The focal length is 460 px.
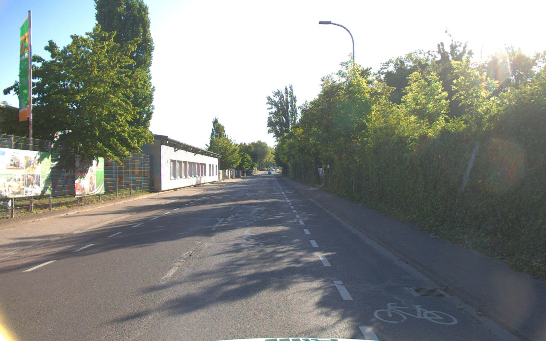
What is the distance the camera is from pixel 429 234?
10.7 meters

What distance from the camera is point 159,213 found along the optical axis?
56.9 ft

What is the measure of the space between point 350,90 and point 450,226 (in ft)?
42.4

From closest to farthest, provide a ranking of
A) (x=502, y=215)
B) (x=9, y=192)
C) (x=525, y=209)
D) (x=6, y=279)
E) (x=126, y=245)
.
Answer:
(x=6, y=279), (x=525, y=209), (x=502, y=215), (x=126, y=245), (x=9, y=192)

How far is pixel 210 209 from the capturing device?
18.2 metres

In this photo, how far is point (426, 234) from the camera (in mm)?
10732

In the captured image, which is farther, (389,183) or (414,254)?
(389,183)

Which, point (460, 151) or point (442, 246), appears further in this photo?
point (460, 151)

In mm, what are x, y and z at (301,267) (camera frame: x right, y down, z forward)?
(377, 1483, 7171)

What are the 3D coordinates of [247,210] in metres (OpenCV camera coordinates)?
(-1.13, 1.53, 17.13)

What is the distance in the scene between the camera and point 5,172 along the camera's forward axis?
14150 millimetres

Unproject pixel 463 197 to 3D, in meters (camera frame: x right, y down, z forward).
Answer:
(4.17, 0.64, 10.28)

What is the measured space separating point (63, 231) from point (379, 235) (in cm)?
861

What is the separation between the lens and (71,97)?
18.1 meters

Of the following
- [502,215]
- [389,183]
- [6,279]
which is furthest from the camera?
[389,183]

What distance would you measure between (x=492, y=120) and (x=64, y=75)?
16.6 meters

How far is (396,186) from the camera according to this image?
15.7 metres

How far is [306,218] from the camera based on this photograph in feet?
47.0

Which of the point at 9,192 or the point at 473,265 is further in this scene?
the point at 9,192

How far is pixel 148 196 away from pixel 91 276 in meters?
22.3

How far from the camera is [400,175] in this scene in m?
15.0

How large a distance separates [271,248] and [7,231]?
24.8ft

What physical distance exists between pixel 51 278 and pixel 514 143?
7.60 m
